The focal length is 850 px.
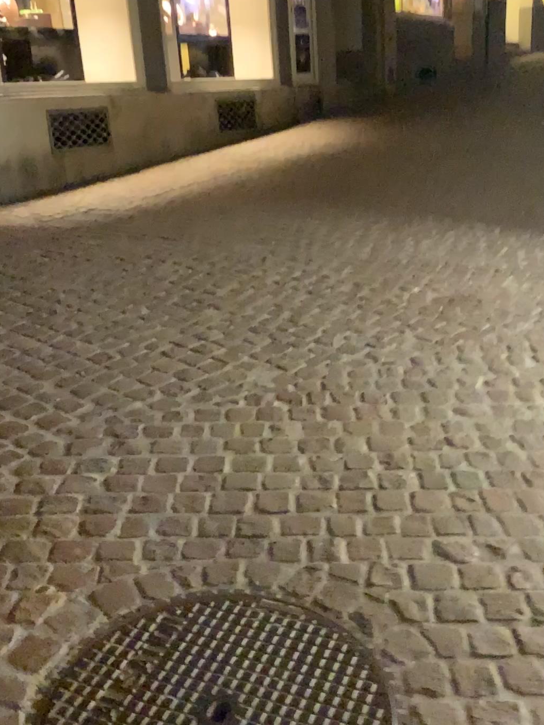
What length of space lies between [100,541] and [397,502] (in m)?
0.78

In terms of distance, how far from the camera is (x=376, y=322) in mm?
3514

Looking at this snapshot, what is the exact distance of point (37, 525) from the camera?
220cm

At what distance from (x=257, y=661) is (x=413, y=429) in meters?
1.07

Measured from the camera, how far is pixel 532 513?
2.21 meters

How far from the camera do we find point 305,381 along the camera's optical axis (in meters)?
2.98

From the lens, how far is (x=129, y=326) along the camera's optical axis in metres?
3.53

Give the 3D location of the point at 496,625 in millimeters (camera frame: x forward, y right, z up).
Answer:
(1835, 495, -580)

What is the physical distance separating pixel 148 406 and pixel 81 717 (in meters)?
1.31

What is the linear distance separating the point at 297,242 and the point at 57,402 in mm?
2121

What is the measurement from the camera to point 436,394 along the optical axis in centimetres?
287

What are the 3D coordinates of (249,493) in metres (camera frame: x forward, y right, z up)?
(2.33, -0.06, -0.36)

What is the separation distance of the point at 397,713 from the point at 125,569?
75 centimetres

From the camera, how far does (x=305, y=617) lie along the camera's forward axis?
1.89 metres

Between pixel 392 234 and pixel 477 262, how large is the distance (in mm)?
642

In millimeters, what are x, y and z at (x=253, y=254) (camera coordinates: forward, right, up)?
(4449, -97, 561)

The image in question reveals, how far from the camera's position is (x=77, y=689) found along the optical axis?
170 centimetres

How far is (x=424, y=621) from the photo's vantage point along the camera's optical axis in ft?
6.09
